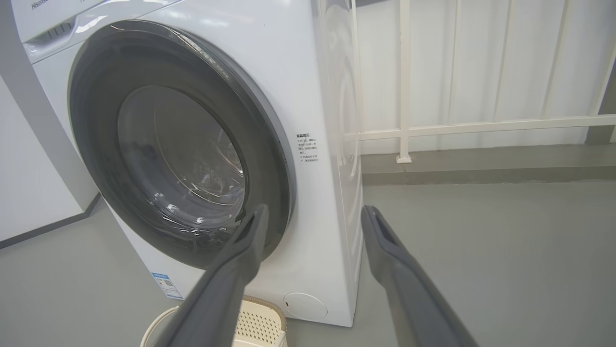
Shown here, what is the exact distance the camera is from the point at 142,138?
49.1 centimetres

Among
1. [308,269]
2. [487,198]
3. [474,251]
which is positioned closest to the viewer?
[308,269]

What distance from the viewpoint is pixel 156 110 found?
18.52 inches

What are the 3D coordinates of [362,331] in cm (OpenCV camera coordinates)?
(13.1, 36.4, 52.4)

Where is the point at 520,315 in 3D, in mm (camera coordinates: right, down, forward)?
(475, 317, 487)

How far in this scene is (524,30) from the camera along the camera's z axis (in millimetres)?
818

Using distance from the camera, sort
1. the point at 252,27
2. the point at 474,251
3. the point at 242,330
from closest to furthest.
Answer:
the point at 252,27, the point at 242,330, the point at 474,251

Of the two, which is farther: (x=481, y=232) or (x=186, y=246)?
(x=481, y=232)

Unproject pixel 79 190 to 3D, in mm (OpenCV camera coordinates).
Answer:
(-1436, 117, 1444)

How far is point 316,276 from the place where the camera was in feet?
1.56

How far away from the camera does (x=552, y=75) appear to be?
847 mm

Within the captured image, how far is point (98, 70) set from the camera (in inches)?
14.43

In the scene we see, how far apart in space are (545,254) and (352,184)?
0.58m

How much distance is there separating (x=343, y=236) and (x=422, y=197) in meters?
0.67

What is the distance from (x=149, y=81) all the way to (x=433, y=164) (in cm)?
108.7

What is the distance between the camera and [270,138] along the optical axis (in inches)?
13.13

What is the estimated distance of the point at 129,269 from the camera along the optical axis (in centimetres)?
88.9

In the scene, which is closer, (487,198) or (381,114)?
(487,198)

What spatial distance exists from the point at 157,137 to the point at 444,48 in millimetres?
1054

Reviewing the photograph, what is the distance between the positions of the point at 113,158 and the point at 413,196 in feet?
3.28

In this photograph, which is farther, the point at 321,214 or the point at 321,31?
the point at 321,214

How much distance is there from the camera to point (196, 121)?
435 millimetres

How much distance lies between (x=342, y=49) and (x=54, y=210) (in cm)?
182.3
